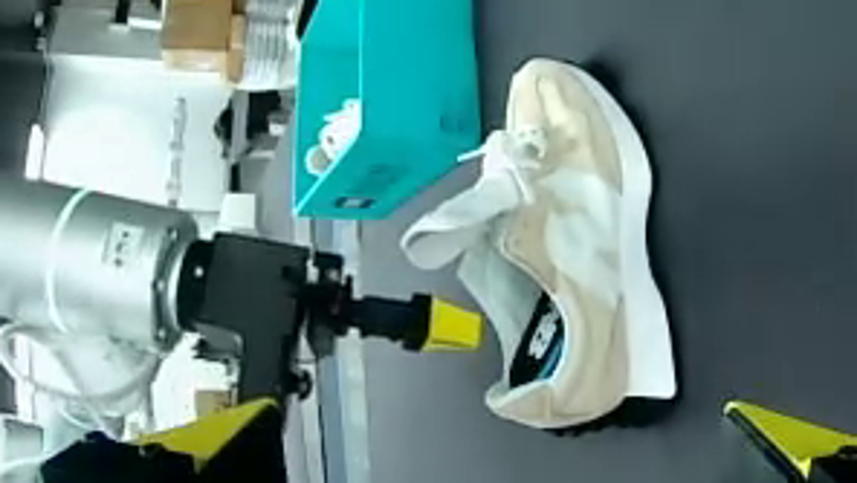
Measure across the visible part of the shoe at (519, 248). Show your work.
Actual span ≈ 16.0 cm
Endpoints: (411, 262), (643, 233)
Span in pixels = √((643 − 411)² + (262 − 233)²) = 234 px
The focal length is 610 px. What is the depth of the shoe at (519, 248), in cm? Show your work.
Distance = focal length × actual span ÷ span in pixels = 610 × 16.0 ÷ 234 = 41.7 cm
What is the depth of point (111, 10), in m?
4.394
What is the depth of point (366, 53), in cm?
61.8
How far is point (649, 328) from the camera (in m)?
0.395
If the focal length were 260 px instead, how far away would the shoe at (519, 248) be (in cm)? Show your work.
Distance = focal length × actual span ÷ span in pixels = 260 × 16.0 ÷ 234 = 17.8 cm
